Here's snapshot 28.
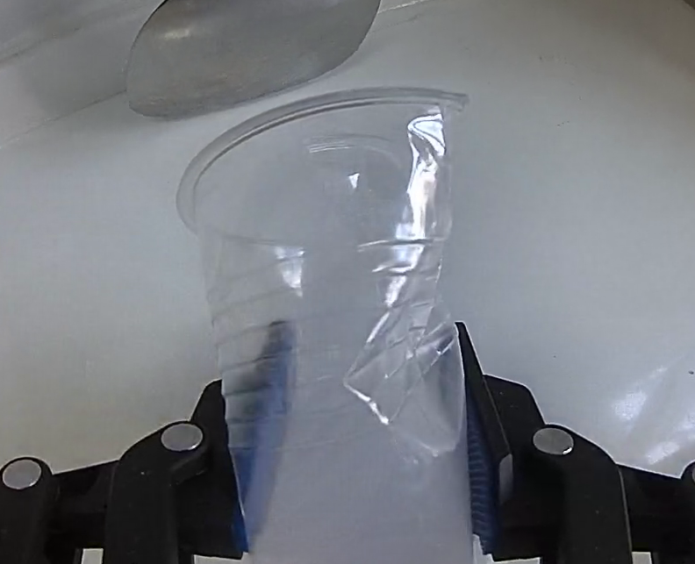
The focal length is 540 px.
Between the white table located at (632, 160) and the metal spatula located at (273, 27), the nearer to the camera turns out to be the metal spatula.
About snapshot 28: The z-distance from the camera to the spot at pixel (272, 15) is 14.6 cm.
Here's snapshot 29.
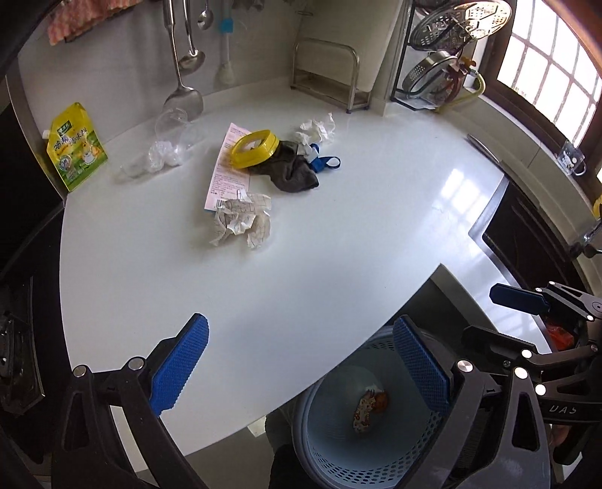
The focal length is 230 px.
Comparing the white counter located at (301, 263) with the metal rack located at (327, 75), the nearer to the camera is the white counter.
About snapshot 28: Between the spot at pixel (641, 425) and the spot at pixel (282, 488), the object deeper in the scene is the spot at pixel (641, 425).
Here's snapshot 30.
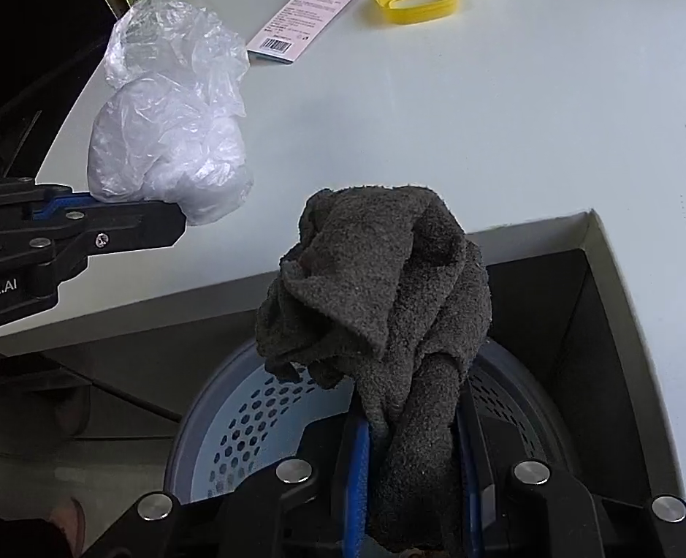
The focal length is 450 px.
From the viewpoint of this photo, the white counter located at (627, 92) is 23.0 cm away.
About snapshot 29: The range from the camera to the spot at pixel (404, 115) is 51.5 cm.
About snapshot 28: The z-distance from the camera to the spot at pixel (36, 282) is 18.2 cm.
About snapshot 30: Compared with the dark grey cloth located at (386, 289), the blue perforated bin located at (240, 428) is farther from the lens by 23.7 cm.
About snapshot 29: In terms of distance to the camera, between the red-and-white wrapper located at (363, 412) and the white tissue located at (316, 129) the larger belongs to the red-and-white wrapper.
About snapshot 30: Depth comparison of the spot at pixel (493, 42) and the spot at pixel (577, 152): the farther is the spot at pixel (493, 42).
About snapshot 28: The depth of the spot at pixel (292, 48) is 16.4 cm.
